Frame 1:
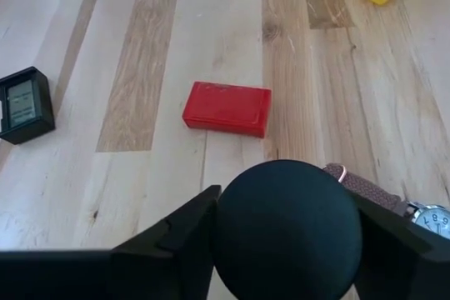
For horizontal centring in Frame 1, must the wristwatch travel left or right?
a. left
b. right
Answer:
a
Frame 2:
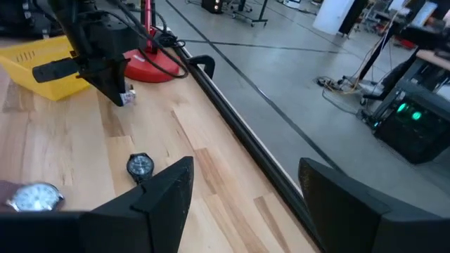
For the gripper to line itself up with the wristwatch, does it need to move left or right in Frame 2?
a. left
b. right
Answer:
a
